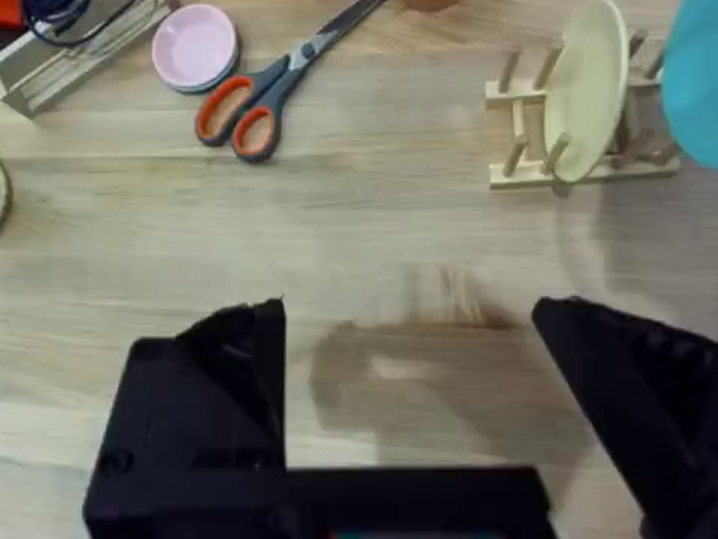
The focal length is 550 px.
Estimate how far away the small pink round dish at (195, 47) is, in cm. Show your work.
Physical size ≈ 8.2 cm
Opposite edges: (157, 75), (233, 21)
Size in pixels = √((233 − 157)² + (75 − 21)²) = 93 px
Depth = focal length × physical size / size in pixels = 550 × 8.2 / 93 = 48.5 cm
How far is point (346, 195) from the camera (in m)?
0.454
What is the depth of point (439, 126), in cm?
44.7
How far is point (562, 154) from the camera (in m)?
0.377
